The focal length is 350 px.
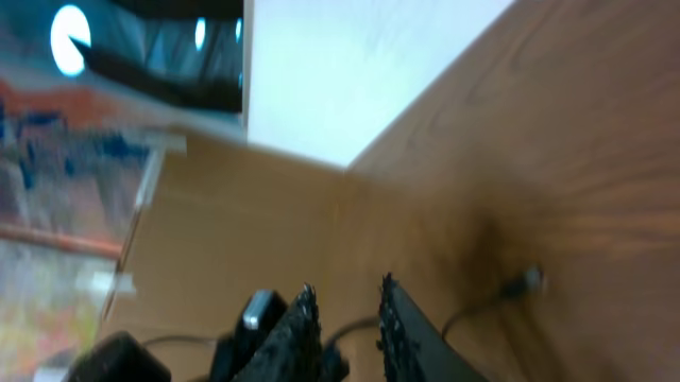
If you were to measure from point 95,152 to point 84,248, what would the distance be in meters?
0.285

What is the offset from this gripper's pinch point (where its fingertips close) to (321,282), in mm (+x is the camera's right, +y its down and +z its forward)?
(-49, 266, 1012)

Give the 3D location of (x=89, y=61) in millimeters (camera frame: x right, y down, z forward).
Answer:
(-698, -363, 965)

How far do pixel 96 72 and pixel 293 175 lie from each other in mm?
664

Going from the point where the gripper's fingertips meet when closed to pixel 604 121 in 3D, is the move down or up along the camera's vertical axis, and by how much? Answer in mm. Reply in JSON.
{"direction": "up", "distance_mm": 93}

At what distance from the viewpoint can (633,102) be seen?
26.9 centimetres

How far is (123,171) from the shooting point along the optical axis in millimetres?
1027

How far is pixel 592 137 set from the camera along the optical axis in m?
0.296

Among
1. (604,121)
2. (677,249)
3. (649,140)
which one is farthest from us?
(604,121)

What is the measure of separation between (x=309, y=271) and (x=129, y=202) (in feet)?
1.901

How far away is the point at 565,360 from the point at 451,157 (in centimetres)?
31.3

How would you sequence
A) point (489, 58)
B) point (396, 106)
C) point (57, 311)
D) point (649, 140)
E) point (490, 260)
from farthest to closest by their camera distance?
point (57, 311) > point (396, 106) > point (489, 58) > point (490, 260) > point (649, 140)

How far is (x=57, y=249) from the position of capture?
937mm

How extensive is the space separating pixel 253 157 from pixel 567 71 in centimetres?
94.6

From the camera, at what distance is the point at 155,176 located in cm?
104.6

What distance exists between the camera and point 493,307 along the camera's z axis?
1.189 feet

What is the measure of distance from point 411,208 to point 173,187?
769 millimetres

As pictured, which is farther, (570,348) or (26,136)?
(26,136)

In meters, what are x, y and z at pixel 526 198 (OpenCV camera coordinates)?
(0.196, 0.010, 0.354)

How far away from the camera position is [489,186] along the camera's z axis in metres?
0.419

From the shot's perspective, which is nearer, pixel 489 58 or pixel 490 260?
pixel 490 260

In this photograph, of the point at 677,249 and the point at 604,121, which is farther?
the point at 604,121

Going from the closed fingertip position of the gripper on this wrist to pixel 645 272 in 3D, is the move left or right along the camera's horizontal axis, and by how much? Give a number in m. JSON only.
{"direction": "right", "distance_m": 0.211}

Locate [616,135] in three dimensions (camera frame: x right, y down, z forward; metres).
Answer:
(0.226, -0.044, 0.276)

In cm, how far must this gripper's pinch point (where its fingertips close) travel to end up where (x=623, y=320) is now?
25.3

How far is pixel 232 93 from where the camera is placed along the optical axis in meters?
0.985

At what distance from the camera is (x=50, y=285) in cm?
91.5
